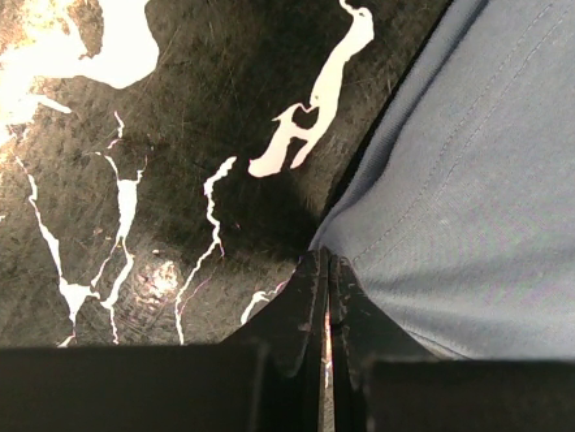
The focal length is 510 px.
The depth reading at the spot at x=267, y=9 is 12cm.
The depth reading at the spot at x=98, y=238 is 14cm.
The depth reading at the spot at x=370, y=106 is 14cm.
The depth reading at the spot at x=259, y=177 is 14cm.
